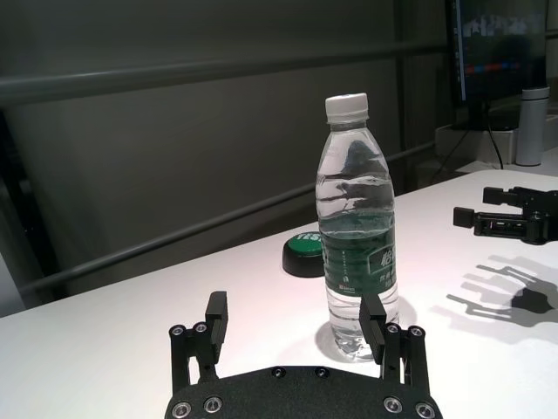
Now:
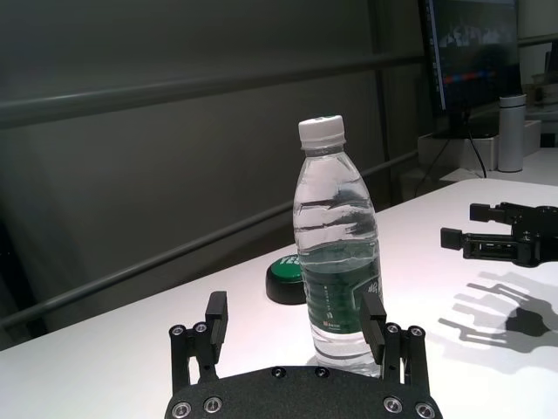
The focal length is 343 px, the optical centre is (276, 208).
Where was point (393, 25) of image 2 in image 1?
[417, 13]
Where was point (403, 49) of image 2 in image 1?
[426, 38]
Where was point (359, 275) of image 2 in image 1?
[375, 242]
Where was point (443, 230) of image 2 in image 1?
[456, 208]
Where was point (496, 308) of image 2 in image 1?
[503, 288]
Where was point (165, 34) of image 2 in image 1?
[190, 15]
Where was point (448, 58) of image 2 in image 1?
[471, 49]
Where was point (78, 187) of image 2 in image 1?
[103, 162]
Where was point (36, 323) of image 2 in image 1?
[60, 289]
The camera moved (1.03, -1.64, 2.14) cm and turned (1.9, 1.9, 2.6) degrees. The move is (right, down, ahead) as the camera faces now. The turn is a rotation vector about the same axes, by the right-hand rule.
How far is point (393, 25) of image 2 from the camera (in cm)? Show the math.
Match in image 1: (417, 13)
Lens distortion: small
With the camera's turn undone = (417, 13) rotated by (-1.9, -1.9, -2.6) degrees = (393, 24)
Shift in y = 24 - 25 = -1 px, too small to triangulate
Depth by eye ≈ 125.0 cm
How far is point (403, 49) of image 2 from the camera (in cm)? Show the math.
Match in image 1: (426, 38)
Lens distortion: small
With the camera's turn undone = (426, 38) rotated by (-1.9, -1.9, -2.6) degrees = (403, 48)
Shift in y = 48 - 49 = -1 px, too small to triangulate
Depth by eye ≈ 130.2 cm
